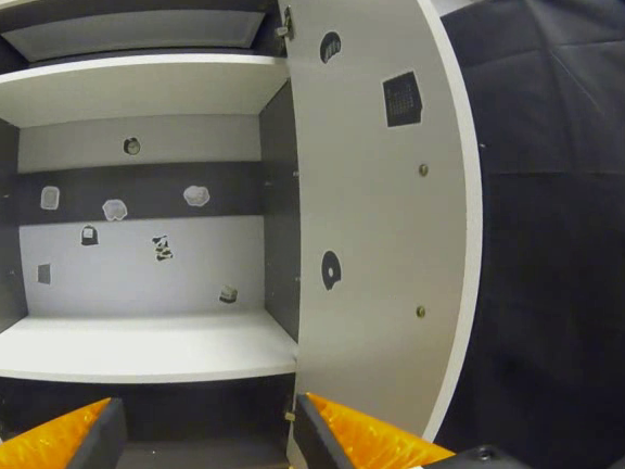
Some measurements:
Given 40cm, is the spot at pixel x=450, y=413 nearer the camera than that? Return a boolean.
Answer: false
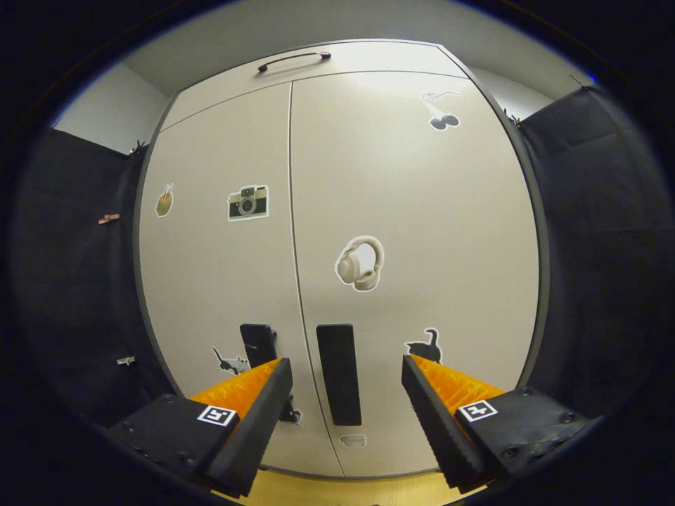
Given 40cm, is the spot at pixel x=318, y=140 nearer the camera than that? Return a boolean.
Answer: true
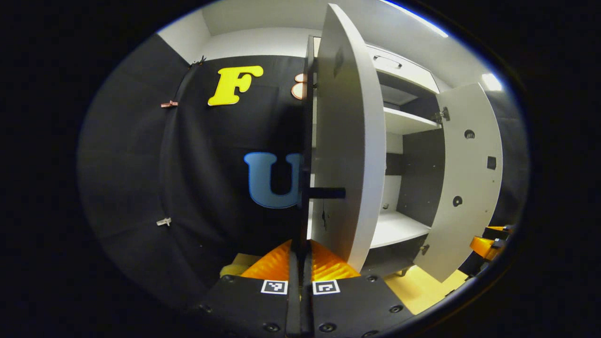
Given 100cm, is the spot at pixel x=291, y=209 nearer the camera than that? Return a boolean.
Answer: true
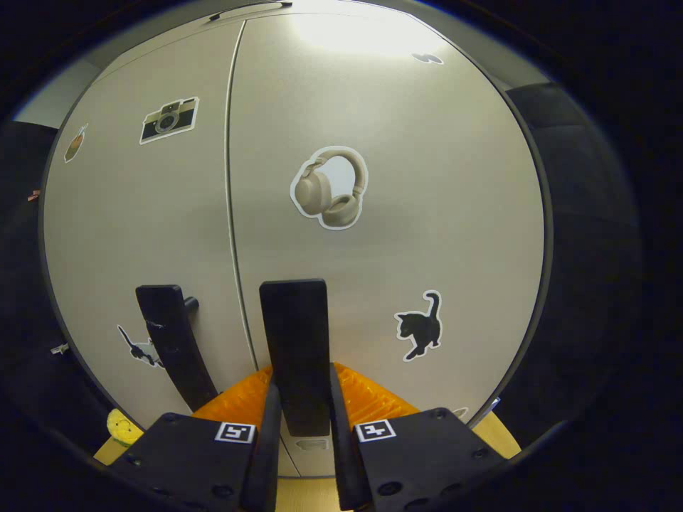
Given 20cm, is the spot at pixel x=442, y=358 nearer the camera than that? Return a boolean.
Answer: true
